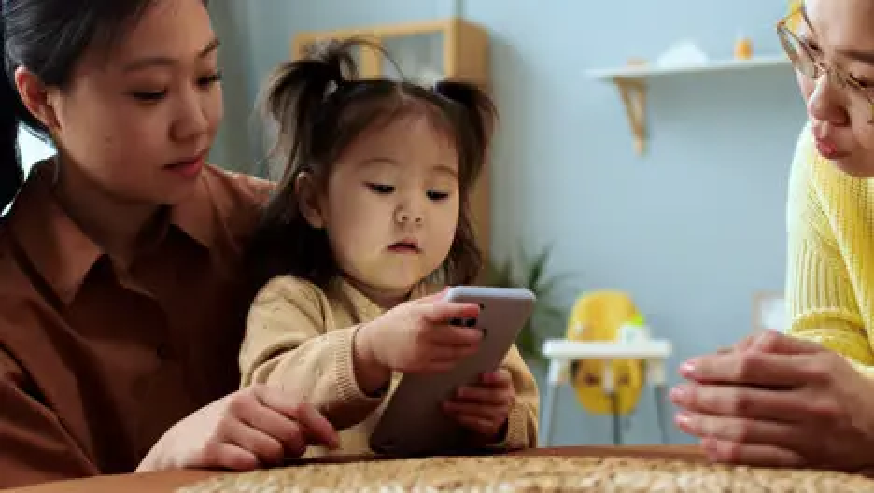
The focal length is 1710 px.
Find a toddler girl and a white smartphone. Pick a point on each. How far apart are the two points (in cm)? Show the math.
Toddler girl: pixel (374, 251), depth ≈ 132.6 cm
White smartphone: pixel (430, 391), depth ≈ 121.2 cm
Offset in the image plane ≈ 10.8 cm
Depth offset = 132.6 - 121.2 = 11.4 cm
Distance = √(offset in the image plane² + depth offset²) = √(10.8² + 11.4²) = 15.7 cm
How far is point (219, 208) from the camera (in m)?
1.483
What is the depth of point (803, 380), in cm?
105.8
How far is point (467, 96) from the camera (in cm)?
146.1
